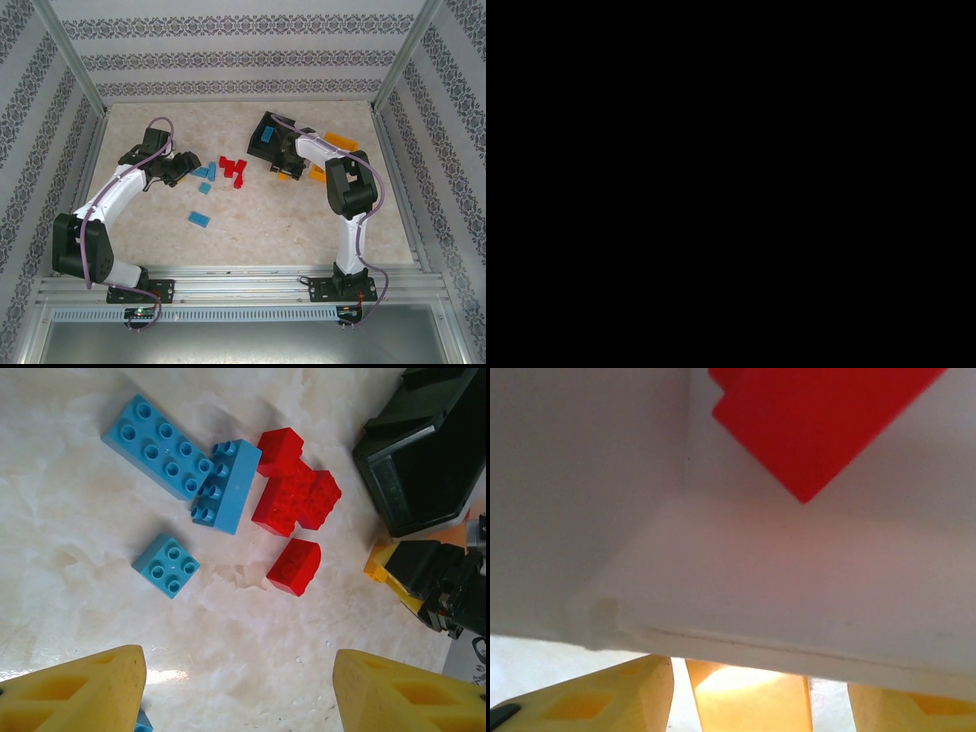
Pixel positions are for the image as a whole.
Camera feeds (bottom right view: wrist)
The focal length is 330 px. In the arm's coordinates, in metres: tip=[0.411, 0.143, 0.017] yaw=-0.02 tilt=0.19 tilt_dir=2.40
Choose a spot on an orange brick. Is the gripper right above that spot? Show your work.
Orange brick: pixel (751, 710)
Where the gripper would land: (761, 669)
Error right in the picture ≈ -0.002 m
Error up in the picture ≈ -0.007 m
Picture right, in the arm's axes = (cos(yaw), sin(yaw)) = (cos(-0.02), sin(-0.02)) = (1.000, -0.020)
Picture up, in the arm's axes = (-sin(yaw), cos(yaw)) = (0.020, 1.000)
Move = error right × picture right + error up × picture up = -0.002 × (1.000, -0.020) + (-0.007) × (0.020, 1.000) = (-0.002, -0.007) m
Target = tip + move = (0.411, 0.143) + (-0.002, -0.007) = (0.409, 0.136) m
Distance to move = √((-0.002)² + (-0.007)²) = 0.007 m
Lined up (within 0.02 m)? 0.007 < 0.02, so yes
